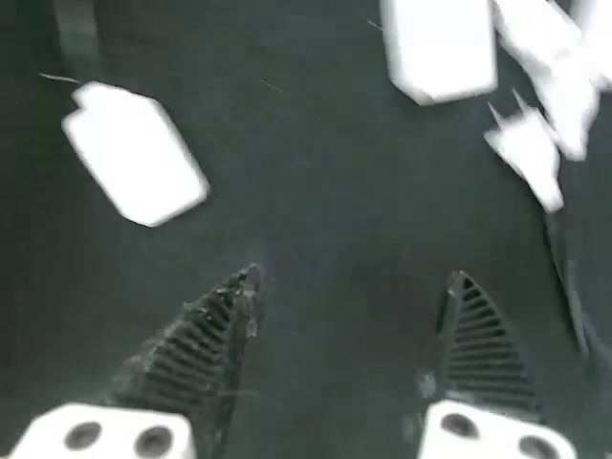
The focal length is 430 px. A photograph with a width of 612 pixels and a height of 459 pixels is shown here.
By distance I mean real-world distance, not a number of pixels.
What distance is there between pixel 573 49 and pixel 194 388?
217mm

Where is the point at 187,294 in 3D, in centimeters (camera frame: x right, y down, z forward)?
(-5.5, 3.4, 21.1)

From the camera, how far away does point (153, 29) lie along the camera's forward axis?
183 mm

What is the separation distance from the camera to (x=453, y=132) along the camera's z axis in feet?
0.680

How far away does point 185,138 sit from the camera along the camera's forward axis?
0.638ft

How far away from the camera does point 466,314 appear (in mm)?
104

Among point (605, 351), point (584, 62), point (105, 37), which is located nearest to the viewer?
point (105, 37)

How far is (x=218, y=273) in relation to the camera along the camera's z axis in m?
0.211

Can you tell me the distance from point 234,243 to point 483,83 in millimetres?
138

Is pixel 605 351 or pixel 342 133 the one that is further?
pixel 605 351

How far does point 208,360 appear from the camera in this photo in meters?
0.094

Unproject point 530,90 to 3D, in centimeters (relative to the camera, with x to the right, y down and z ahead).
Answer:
(10.8, -6.3, 20.6)

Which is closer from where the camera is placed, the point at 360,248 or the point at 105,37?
the point at 105,37

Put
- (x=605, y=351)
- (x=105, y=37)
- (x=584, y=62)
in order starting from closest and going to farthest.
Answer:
(x=105, y=37) → (x=584, y=62) → (x=605, y=351)

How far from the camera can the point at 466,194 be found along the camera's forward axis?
21.6 centimetres

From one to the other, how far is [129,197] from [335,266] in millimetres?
102

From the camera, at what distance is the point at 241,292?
0.387ft

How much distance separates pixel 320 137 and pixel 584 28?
0.130 metres

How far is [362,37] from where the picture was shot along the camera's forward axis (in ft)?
0.632

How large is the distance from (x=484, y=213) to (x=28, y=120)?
8.45 inches

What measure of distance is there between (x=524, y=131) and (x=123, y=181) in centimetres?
18.7

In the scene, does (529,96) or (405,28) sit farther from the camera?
(529,96)

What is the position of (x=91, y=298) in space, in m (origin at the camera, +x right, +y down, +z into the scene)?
(-0.100, 0.036, 0.207)
